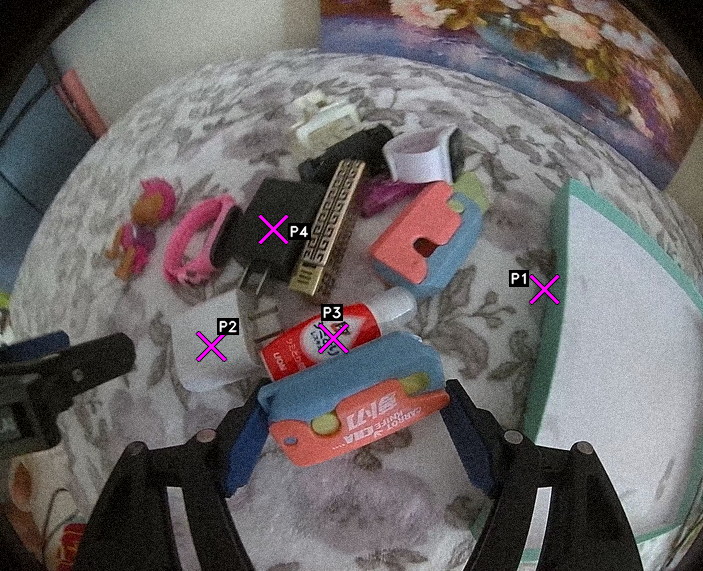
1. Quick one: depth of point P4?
13 centimetres.
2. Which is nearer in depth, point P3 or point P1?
Point P3.
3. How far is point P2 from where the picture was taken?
11 centimetres.
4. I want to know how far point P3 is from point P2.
6 centimetres.
